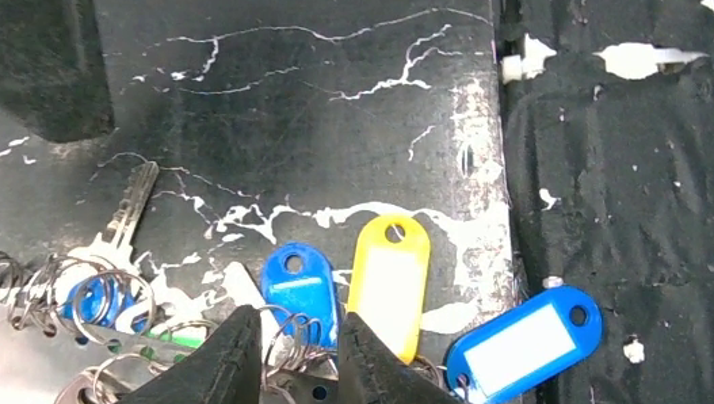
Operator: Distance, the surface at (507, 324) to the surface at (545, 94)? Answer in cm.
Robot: ~7.4cm
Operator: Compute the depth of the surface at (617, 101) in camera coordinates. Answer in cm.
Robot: ~19.3cm
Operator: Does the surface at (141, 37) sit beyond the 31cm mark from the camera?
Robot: No
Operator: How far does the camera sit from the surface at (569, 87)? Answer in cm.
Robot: ~19.4cm
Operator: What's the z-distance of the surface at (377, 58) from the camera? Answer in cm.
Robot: ~19.5cm
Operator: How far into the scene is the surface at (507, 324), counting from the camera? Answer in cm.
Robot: ~17.1cm
